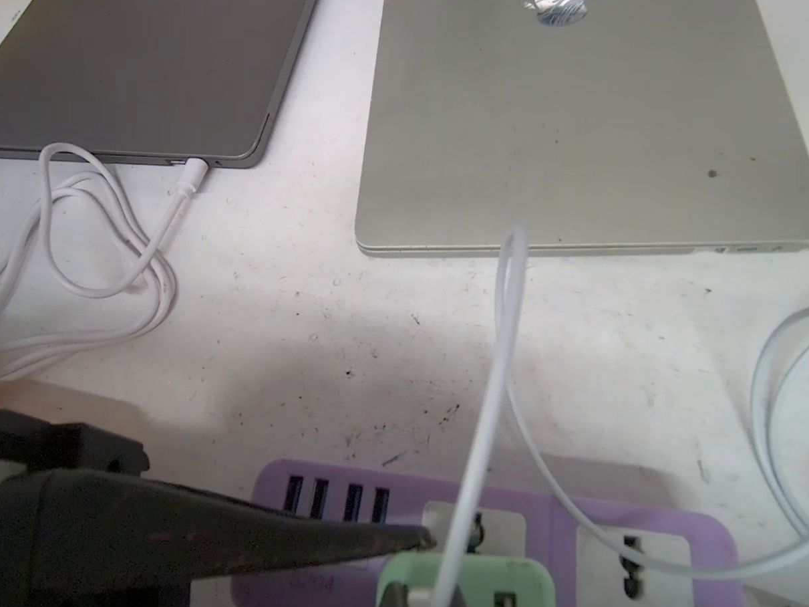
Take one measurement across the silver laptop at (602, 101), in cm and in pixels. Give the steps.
Actual span ≈ 21.2 cm
Endpoints: (371, 103), (789, 100)
Span in pixels = √((789 − 371)² + (103 − 100)²) = 418 px
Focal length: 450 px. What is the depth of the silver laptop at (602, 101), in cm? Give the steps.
Depth = focal length × actual span / span in pixels = 450 × 21.2 / 418 = 22.8 cm
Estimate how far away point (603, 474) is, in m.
0.179
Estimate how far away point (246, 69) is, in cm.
27.3
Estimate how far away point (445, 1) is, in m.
0.278
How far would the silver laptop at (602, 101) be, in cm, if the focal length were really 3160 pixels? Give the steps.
Depth = focal length × actual span / span in pixels = 3160 × 21.2 / 418 = 160.3 cm
